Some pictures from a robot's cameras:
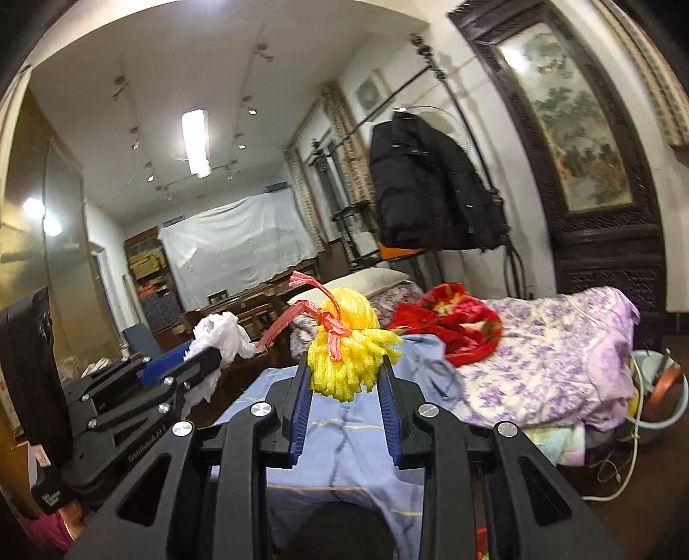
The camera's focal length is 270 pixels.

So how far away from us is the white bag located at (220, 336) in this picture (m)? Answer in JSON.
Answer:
{"estimate_m": 0.176}
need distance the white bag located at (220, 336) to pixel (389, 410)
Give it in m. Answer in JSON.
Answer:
{"estimate_m": 0.138}
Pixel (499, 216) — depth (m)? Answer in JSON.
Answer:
{"estimate_m": 1.074}
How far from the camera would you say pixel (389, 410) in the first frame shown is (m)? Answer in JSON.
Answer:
{"estimate_m": 0.089}
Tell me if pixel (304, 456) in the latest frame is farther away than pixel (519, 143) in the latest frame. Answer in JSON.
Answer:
{"estimate": false}
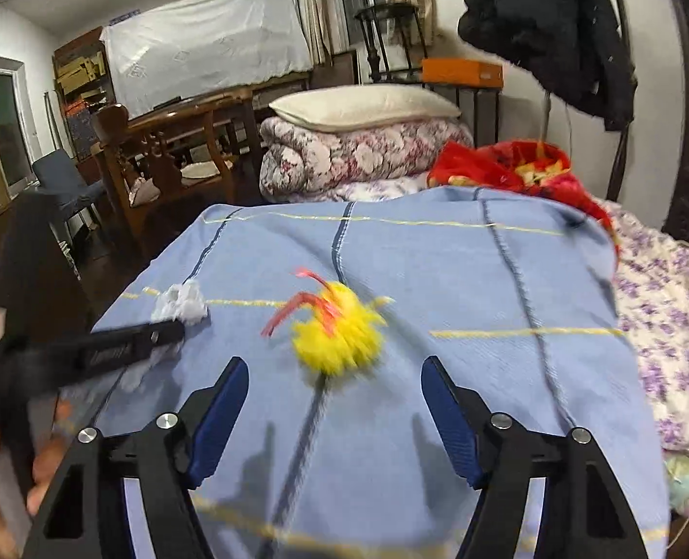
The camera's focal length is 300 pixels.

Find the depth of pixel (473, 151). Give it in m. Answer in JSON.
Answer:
{"estimate_m": 0.855}
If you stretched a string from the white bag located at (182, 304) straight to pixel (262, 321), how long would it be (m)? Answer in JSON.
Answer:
{"estimate_m": 0.067}
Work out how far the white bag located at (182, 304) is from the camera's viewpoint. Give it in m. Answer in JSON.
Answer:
{"estimate_m": 0.208}
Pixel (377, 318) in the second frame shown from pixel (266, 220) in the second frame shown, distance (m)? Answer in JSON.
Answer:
{"estimate_m": 0.222}
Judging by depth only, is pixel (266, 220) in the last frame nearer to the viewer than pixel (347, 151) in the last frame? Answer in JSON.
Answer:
{"estimate": true}
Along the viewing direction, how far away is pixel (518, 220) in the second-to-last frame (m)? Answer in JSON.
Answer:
{"estimate_m": 1.243}
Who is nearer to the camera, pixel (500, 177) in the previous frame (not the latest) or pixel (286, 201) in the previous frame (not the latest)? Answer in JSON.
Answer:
{"estimate": "pixel (500, 177) in the previous frame (not the latest)"}
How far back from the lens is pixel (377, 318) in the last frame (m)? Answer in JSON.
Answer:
{"estimate_m": 0.193}
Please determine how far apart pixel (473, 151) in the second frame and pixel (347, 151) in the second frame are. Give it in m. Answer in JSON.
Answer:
{"estimate_m": 0.414}
